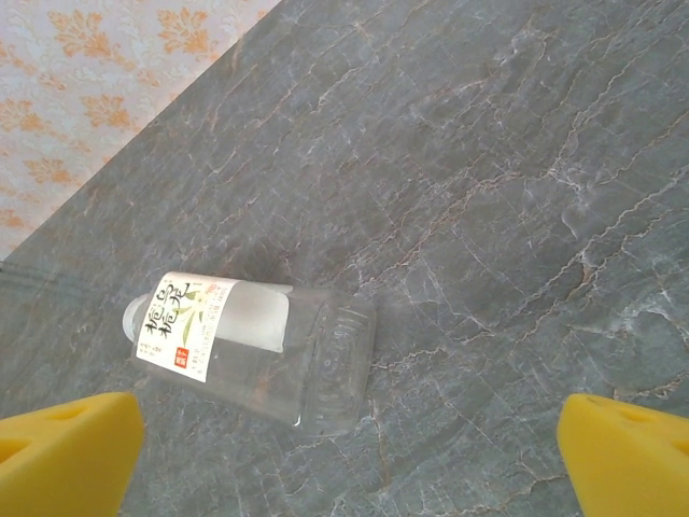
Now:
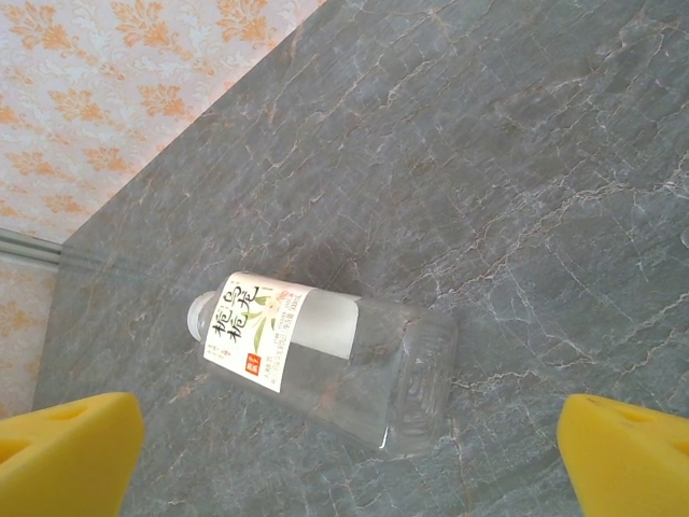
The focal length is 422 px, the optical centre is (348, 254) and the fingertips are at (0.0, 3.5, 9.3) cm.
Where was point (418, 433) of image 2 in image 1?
[336, 412]
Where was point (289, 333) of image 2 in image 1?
[215, 324]
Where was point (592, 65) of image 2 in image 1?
[490, 69]
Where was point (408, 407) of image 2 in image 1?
[325, 386]
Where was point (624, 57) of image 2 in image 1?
[516, 62]
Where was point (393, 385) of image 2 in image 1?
[308, 364]
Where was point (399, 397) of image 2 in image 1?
[314, 376]
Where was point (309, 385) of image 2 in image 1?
[236, 375]
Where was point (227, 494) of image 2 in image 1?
[163, 498]
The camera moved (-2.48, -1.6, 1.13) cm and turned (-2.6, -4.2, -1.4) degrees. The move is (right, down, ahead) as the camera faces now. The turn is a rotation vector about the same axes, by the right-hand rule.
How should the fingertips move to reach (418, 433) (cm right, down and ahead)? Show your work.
Same point in image 1: (336, 412)
Lens distortion: small
Corrected for the turn = (336, 412) rotated by (2.6, 4.2, 1.4) degrees = (363, 391)
Shift in x = 363 - 418 = -55 px
Pixels from centre = 363 - 348 = 15 px
Depth = (focal length * move right - pixels from centre * move ahead) / shift = (422 * (-2.48) - 15 * 1.13) / (-55) = (-1046.56 - 16.95) / (-55) = -1063.51 / (-55) = 19.3 cm
Right of the camera = (x - centre x) * depth / focal length = (418 - 348) * 19.3 / 422 = 3.2 cm
Down from the camera = (y - centre y) * depth / focal length = (433 - 254) * 19.3 / 422 = 8.2 cm
From the fingertips = (right, down, depth) - fingertips = (3.2, 8.2, 19.3) - (0.0, 3.5, 9.3) = (3.2, 4.7, 10.0) cm
Would closing now pinch that exact spot? no
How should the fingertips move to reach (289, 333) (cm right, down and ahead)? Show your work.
Same point in image 1: (215, 324)
Lens distortion: small
Corrected for the turn = (215, 324) rotated by (2.6, 4.2, 1.4) degrees = (248, 300)
Shift in x = 248 - 289 = -41 px
Pixels from centre = 248 - 348 = -100 px
Depth = (focal length * move right - pixels from centre * move ahead) / shift = (422 * (-2.48) - (-100) * 1.13) / (-41) = (-1046.56 - (-113)) / (-41) = -933.56 / (-41) = 22.8 cm
Right of the camera = (x - centre x) * depth / focal length = (289 - 348) * 22.8 / 422 = -3.2 cm
Down from the camera = (y - centre y) * depth / focal length = (333 - 254) * 22.8 / 422 = 4.3 cm
From the fingertips = (right, down, depth) - fingertips = (-3.2, 4.3, 22.8) - (0.0, 3.5, 9.3) = (-3.2, 0.8, 13.5) cm
Would closing now pinch that exact spot? no
